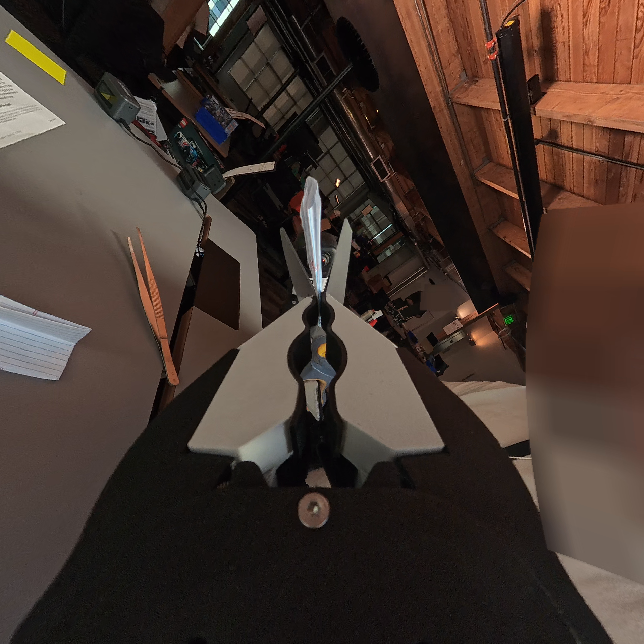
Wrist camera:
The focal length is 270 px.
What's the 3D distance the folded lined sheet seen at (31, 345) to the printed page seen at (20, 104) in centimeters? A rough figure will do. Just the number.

43

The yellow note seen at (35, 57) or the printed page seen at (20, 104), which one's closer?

printed page

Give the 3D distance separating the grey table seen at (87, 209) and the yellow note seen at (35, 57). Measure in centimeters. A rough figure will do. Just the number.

41

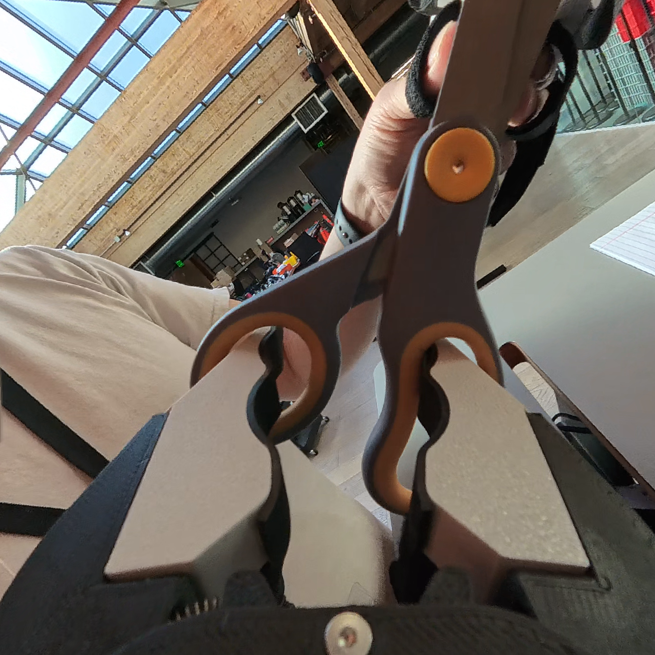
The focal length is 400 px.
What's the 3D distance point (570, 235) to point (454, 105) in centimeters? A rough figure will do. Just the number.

49

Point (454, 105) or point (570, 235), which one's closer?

point (454, 105)

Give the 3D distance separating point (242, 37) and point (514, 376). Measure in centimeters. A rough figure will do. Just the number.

555

